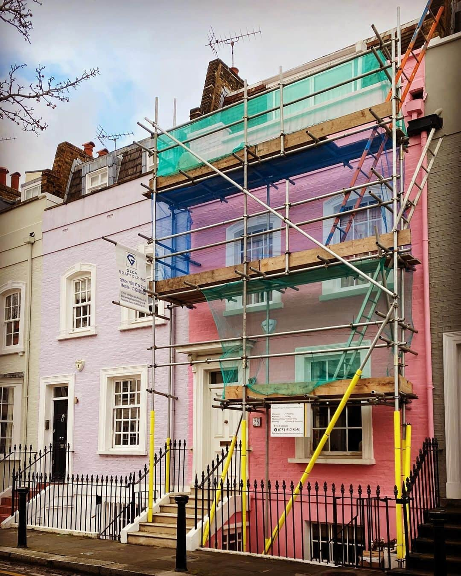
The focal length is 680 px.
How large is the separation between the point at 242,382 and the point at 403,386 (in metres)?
2.85

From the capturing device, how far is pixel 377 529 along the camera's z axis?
31.9 feet

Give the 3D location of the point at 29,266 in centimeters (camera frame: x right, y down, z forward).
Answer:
(-581, -61, 1964)

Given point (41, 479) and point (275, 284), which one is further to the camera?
point (41, 479)

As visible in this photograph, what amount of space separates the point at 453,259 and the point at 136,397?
8.13 meters

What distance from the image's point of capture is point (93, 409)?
16938 mm

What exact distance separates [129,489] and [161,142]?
7358 millimetres

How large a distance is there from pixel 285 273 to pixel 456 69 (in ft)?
16.0

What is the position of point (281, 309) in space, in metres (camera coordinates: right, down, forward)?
(1.01, 0.42, 13.41)

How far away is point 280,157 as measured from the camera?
12812 mm

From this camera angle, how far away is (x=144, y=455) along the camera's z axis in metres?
15.4

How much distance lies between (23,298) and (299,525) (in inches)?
432

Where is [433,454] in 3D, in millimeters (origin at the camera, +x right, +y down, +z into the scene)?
(3310, 2724, 11117)

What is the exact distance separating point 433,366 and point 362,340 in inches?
56.4

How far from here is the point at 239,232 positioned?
1469cm

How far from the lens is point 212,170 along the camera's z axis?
44.6ft

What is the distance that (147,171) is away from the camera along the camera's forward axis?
1794 centimetres

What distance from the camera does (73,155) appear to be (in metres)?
21.7

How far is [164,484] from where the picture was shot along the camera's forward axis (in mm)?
14352

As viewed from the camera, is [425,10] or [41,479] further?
[41,479]

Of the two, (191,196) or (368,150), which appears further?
(191,196)
